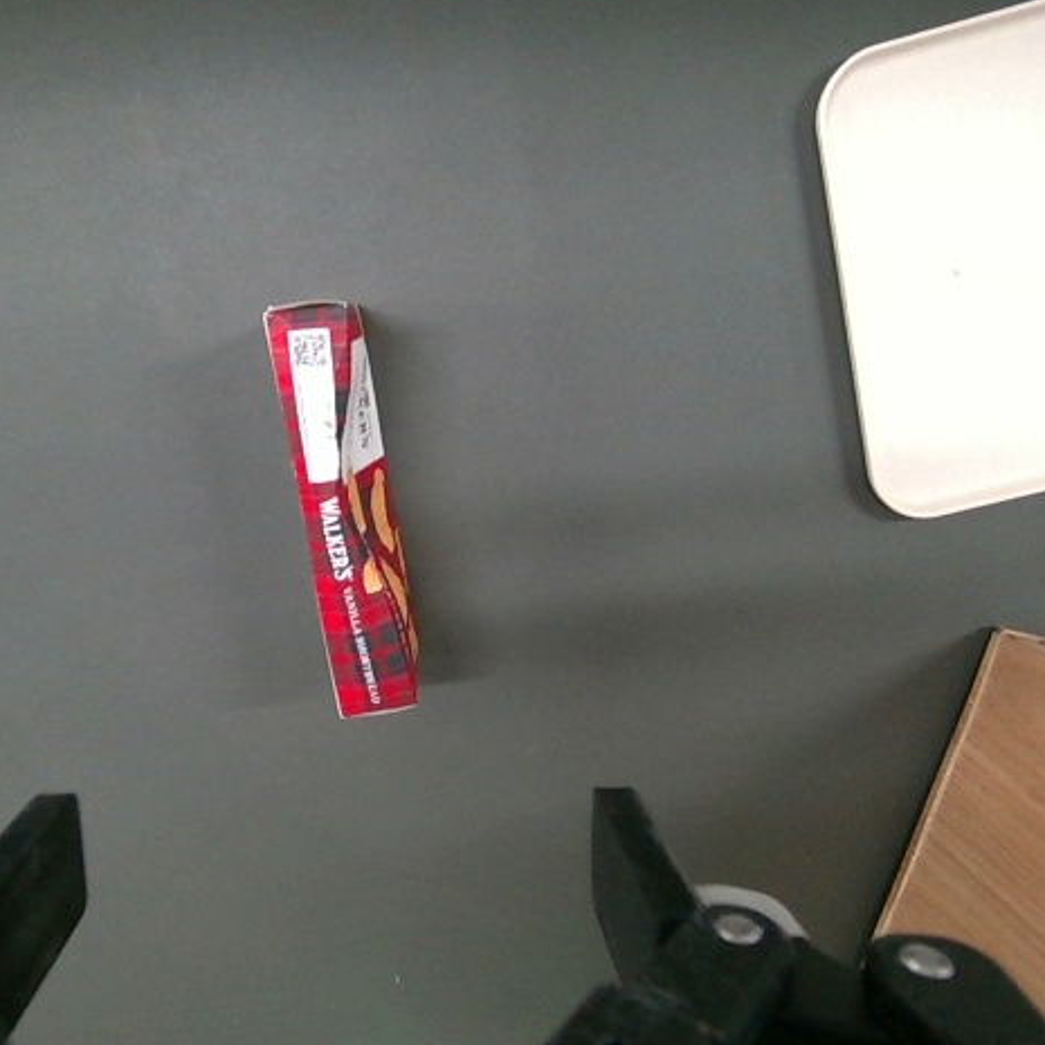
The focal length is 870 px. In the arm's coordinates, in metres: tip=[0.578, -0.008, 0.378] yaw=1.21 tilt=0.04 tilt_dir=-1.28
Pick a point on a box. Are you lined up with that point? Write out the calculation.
Box: at (315, 338)
Spot straight below the gripper: (393, 485)
Error right in the image ≈ -0.034 m
Error up in the image ≈ 0.088 m
Image right, in the arm's axes = (cos(yaw), sin(yaw)) = (cos(1.21), sin(1.21)) = (0.353, 0.936)
Image up, in the arm's axes = (-sin(yaw), cos(yaw)) = (-0.936, 0.353)
Move = error right × image right + error up × image up = -0.034 × (0.353, 0.936) + 0.088 × (-0.936, 0.353) = (-0.094, -0.001) m
Target = tip + move = (0.578, -0.008) + (-0.094, -0.001) = (0.484, -0.009) m
Distance to move = √((-0.094)² + (-0.001)²) = 0.094 m
Lined up (within 0.02 m)? 0.094 ≥ 0.02, so no
